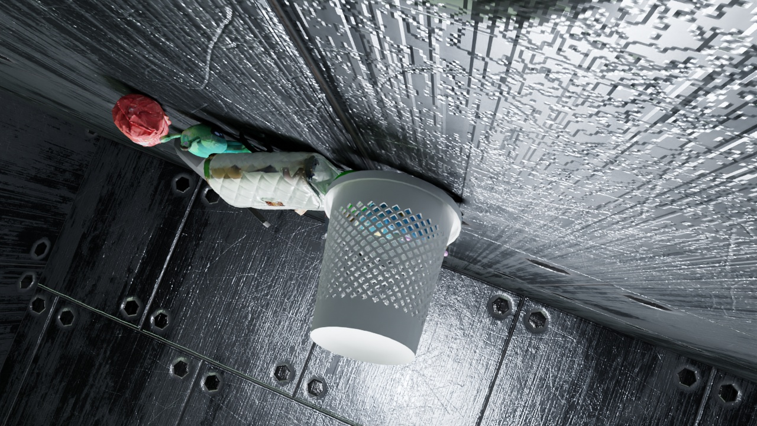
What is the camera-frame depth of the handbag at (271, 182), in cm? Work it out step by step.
Edges: (203, 174), (340, 174)
Physical size across the line of sight ≈ 21.5 cm
Size in the image = 340 − 203 = 137 px
Focal length ≈ 540 px
Distance from the camera = focal length × physical size ÷ size in the image = 540 × 21.5 ÷ 137 = 84.7 cm
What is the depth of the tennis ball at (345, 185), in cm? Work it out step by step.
Edges: (328, 215), (376, 171)
Physical size across the line of sight ≈ 9.7 cm
Size in the image = √((376 − 328)² + (215 − 171)²) = 65 px
Distance from the camera = focal length × physical size ÷ size in the image = 540 × 9.7 ÷ 65 = 80.6 cm
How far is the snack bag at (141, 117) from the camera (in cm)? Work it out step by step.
Edges: (116, 102), (160, 142)
Physical size across the line of sight ≈ 10.3 cm
Size in the image = √((160 − 116)² + (142 − 102)²) = 59 px
Distance from the camera = focal length × physical size ÷ size in the image = 540 × 10.3 ÷ 59 = 94.3 cm
